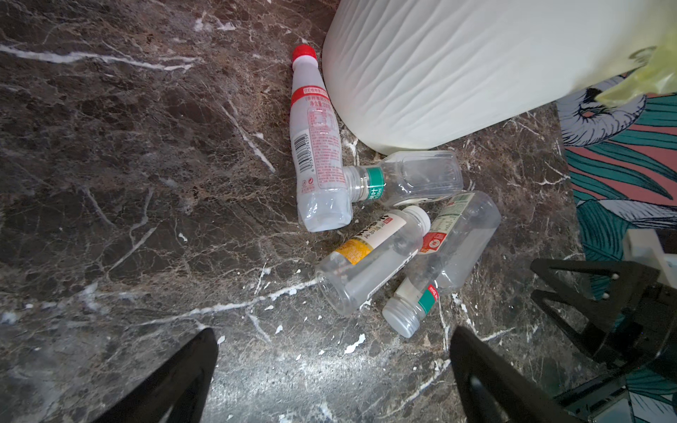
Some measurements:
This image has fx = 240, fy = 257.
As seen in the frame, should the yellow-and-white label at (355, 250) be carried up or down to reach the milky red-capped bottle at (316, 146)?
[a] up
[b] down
a
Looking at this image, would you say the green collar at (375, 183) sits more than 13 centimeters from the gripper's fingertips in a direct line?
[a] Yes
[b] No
a
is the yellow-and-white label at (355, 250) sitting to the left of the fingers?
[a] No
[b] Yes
a
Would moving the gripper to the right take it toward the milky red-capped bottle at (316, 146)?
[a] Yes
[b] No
b
